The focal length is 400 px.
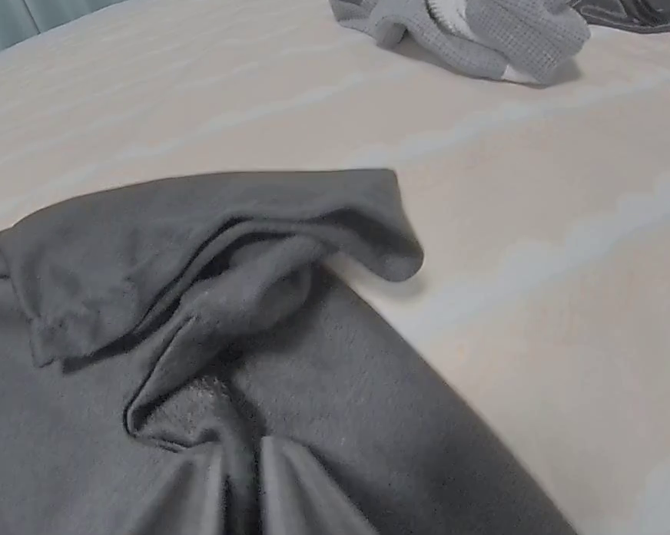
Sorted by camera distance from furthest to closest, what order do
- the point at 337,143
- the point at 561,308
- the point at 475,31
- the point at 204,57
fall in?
1. the point at 204,57
2. the point at 475,31
3. the point at 337,143
4. the point at 561,308

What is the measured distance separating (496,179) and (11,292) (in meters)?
0.19

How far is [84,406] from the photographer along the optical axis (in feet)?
0.31

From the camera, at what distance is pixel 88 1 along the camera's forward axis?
95.2 cm

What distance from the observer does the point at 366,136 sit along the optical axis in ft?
0.60

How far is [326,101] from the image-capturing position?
21.0 cm

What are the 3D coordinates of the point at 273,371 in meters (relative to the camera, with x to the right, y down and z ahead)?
(-0.015, 0.027, 0.102)

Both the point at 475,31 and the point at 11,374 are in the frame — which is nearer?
the point at 11,374

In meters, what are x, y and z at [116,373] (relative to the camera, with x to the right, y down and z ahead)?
(-0.061, 0.032, 0.101)

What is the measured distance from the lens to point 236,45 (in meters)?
0.30

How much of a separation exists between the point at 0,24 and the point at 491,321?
62.87 inches

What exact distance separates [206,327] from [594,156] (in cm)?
17.0

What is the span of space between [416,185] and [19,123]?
343 mm

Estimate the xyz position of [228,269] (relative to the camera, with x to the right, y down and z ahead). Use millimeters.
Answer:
(-28, 1, 103)

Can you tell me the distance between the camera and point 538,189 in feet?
0.49

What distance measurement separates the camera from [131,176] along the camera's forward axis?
0.18 meters

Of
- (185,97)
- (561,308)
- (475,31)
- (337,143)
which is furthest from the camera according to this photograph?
(185,97)

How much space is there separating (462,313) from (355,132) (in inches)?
4.18

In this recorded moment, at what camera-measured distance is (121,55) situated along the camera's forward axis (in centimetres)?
35.4

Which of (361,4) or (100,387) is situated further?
(361,4)

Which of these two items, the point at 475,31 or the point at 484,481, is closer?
the point at 484,481

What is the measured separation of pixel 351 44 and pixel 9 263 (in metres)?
0.26

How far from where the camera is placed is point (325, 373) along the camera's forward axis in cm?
10.2
